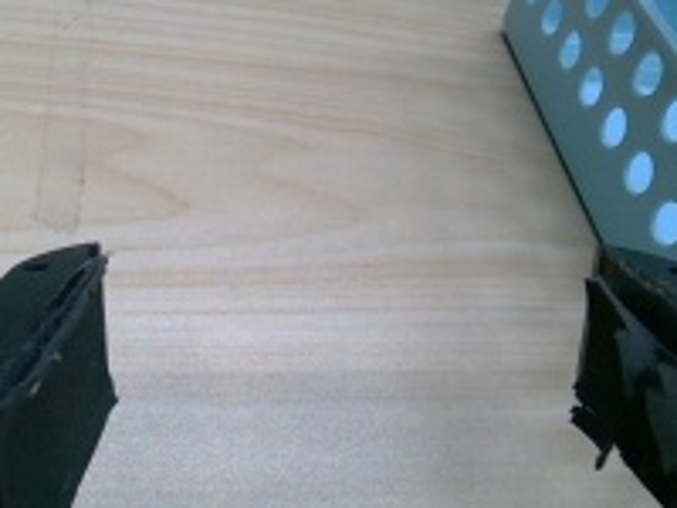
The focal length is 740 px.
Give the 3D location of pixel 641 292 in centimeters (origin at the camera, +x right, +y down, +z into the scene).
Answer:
(3.6, 0.5, 9.1)

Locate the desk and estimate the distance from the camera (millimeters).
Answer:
(279, 157), 180 millimeters

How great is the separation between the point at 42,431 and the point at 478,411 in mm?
95

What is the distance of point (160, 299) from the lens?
0.14 m

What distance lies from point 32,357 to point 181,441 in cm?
5.9

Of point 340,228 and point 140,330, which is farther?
point 340,228

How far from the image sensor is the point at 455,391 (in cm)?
14.9

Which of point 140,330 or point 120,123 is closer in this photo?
point 140,330

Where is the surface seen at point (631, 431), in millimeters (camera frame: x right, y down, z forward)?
(34, 21, 88)

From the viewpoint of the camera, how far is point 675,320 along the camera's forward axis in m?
0.09

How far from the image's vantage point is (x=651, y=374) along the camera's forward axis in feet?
0.28

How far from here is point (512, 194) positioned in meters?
0.19

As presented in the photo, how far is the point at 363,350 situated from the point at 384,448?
0.070ft

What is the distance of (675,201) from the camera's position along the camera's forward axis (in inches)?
6.26

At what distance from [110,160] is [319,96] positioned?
0.203ft

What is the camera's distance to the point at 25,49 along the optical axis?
0.18 m

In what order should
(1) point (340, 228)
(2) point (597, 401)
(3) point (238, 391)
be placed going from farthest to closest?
(1) point (340, 228)
(3) point (238, 391)
(2) point (597, 401)

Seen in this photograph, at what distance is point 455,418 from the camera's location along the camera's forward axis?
0.15 metres
